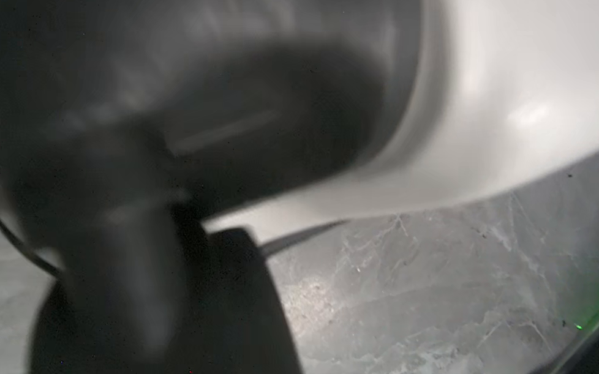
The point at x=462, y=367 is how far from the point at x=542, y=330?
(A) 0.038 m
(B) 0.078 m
(B)

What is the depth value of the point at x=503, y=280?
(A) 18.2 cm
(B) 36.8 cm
(B)

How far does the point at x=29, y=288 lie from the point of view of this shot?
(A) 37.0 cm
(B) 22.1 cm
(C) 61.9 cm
(B)

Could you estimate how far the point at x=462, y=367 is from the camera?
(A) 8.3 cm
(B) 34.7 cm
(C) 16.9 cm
(B)

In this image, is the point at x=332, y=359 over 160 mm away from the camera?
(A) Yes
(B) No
(A)

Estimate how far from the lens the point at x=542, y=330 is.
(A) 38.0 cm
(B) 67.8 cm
(A)

